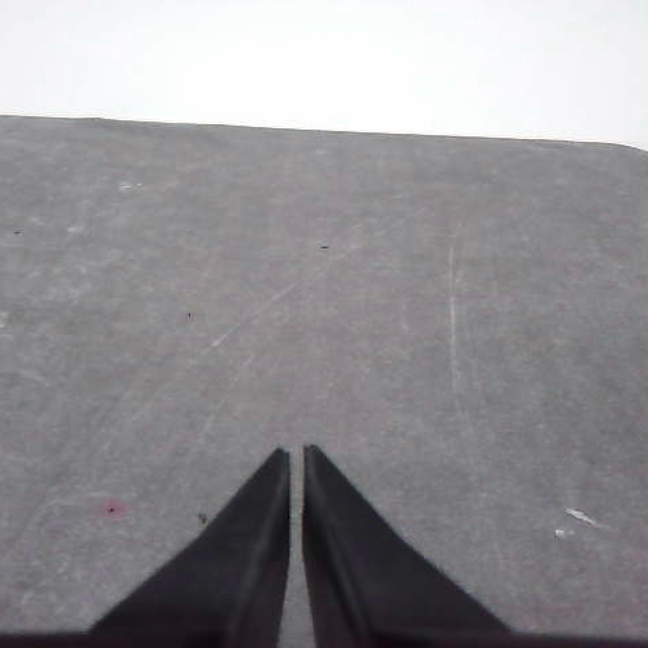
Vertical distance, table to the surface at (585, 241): 0.000 m
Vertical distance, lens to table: 0.205 m
